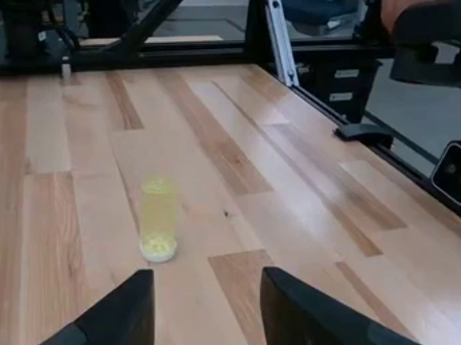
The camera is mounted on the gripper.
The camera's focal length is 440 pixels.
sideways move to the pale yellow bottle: 0.8 inches left
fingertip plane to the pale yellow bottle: 6.9 inches
